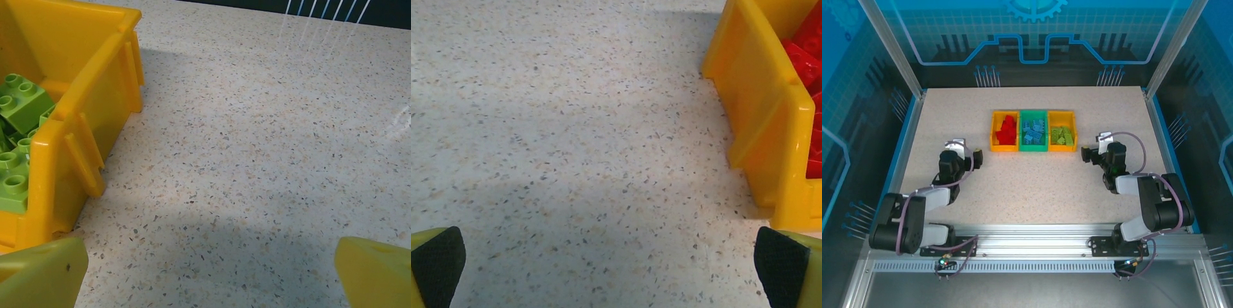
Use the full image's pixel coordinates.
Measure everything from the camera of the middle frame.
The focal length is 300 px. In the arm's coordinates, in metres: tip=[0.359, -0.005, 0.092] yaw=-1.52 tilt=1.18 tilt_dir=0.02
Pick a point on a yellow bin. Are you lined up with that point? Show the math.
Yellow bin: pixel (761, 96)
Spot straight below the gripper: (600, 303)
Offset right in the image ≈ 0.093 m
Offset up in the image ≈ 0.101 m
Image right, in the arm's axes = (cos(yaw), sin(yaw)) = (cos(-1.52), sin(-1.52)) = (0.051, -0.999)
Image up, in the arm's axes = (-sin(yaw), cos(yaw)) = (0.999, 0.051)
Move = offset right × image right + offset up × image up = 0.093 × (0.051, -0.999) + 0.101 × (0.999, 0.051) = (0.106, -0.088) m
Goal = tip + move = (0.359, -0.005) + (0.106, -0.088) = (0.465, -0.093) m
Length of the move = √(0.106² + (-0.088)²) = 0.138 m
Lined up (within 0.02 m)? 0.138 ≥ 0.02, so no
